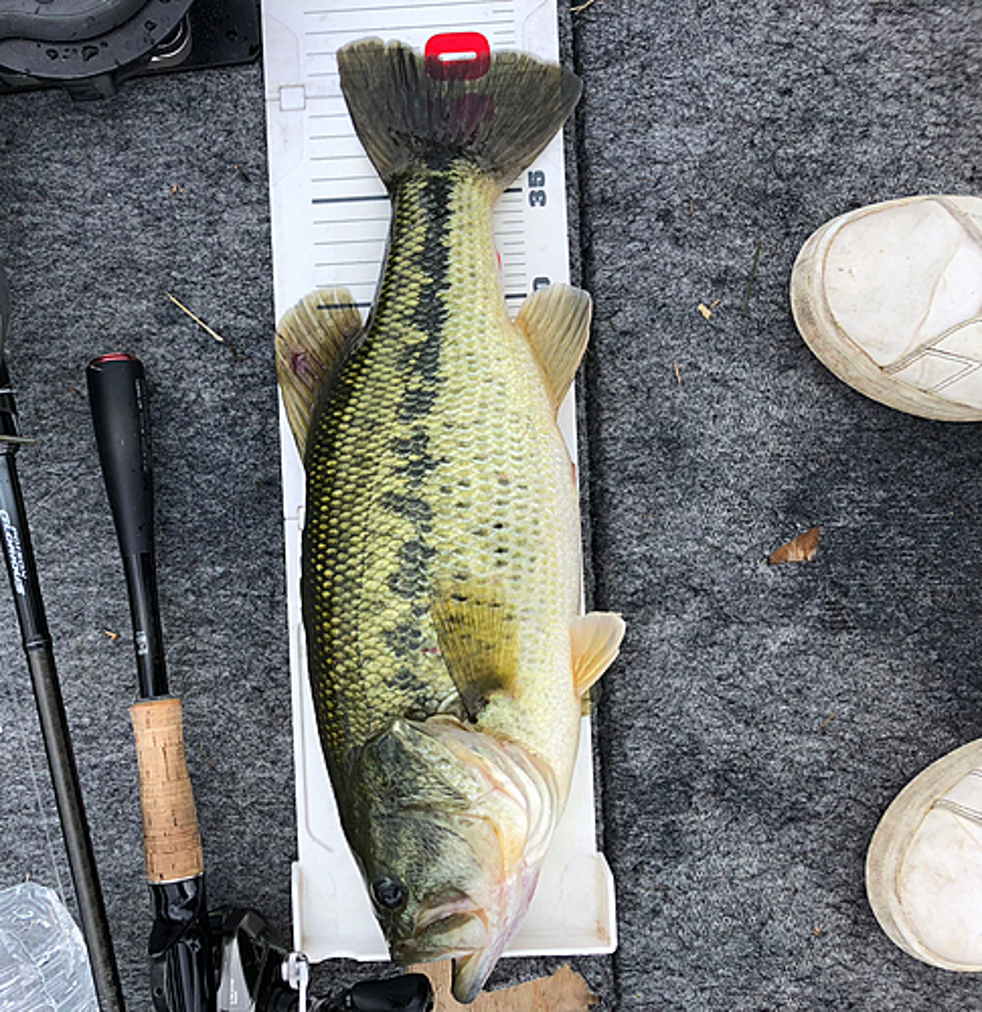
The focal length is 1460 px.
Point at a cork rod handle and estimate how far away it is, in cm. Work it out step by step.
Pixel: (167, 792)
Edge pixels: (154, 701), (175, 881)
Size in the image = √((175 − 154)² + (881 − 701)²) = 181 px
True size ≈ 8.6 cm
Distance from the camera = focal length × true size / size in the image = 1460 × 8.6 / 181 = 69.4 cm
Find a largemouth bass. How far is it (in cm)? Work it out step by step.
Pixel: (448, 519)
Edge pixels: (440, 65), (456, 996)
Size in the image = √((456 − 440)² + (996 − 65)²) = 931 px
True size ≈ 42.3 cm
Distance from the camera = focal length × true size / size in the image = 1460 × 42.3 / 931 = 66.3 cm
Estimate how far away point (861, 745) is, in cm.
76.8
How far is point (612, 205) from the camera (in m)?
0.79
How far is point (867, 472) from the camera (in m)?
0.77
